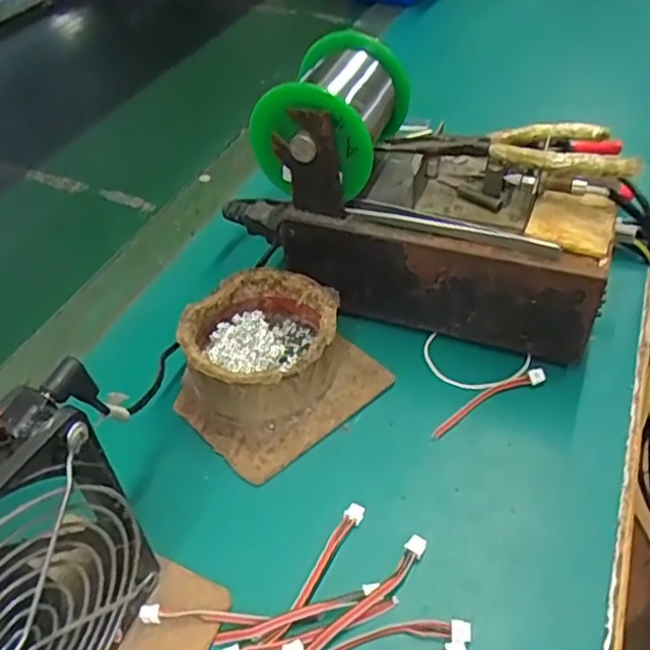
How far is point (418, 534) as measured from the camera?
0.973ft

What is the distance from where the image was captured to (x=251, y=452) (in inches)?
13.15

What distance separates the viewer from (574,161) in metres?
0.335

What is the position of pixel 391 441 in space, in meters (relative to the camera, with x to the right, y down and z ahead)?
(0.035, 0.061, 0.339)

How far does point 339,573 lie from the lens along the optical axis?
288 mm

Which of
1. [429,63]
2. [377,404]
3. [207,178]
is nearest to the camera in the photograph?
[377,404]

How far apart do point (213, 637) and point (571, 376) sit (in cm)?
23.2

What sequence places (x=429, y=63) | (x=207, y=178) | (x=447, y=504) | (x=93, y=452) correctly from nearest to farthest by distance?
1. (x=93, y=452)
2. (x=447, y=504)
3. (x=207, y=178)
4. (x=429, y=63)

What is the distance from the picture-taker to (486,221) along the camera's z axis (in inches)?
13.90

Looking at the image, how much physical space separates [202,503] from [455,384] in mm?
153

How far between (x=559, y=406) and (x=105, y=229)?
35.3 centimetres

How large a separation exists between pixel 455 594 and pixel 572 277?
0.536 ft

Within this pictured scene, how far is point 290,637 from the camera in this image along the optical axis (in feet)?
0.872

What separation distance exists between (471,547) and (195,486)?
136 millimetres

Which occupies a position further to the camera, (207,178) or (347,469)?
(207,178)

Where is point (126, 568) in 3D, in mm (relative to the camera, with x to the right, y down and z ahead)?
(-78, 96, 254)

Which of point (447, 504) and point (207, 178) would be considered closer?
point (447, 504)

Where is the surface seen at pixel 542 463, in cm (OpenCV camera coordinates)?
(11.4, 7.2, 33.7)

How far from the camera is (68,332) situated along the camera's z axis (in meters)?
0.408

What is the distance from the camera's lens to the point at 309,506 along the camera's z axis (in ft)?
1.021

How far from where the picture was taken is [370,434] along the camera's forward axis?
0.342 metres

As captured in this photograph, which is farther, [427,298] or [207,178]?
[207,178]
